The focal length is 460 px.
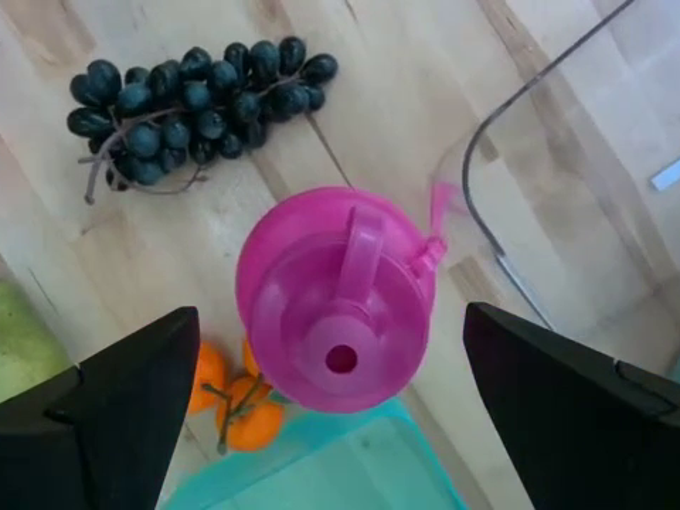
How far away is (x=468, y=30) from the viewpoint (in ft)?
0.917

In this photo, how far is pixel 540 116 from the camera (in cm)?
28.6

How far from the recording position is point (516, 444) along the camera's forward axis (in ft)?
0.300

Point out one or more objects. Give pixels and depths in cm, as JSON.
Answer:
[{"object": "pink bottle", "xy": [337, 302], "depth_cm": 10.7}]

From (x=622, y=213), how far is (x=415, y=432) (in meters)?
0.189

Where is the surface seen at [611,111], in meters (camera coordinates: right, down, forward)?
(0.160, -0.085, 0.286)

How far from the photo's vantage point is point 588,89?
28.5 cm

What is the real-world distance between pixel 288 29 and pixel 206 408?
24.1cm

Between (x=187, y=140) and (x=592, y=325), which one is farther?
(x=592, y=325)

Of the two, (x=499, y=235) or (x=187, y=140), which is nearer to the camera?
(x=187, y=140)

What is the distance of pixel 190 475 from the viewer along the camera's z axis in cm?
31.9

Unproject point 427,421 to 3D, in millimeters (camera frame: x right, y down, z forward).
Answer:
(58, 112, 317)

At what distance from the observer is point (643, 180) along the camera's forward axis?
292 millimetres

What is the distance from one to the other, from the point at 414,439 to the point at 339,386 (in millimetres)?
228

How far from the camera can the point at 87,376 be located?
67 mm

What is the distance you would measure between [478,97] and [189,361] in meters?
0.250

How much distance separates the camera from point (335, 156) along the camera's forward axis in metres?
0.287

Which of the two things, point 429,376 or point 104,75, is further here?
point 429,376
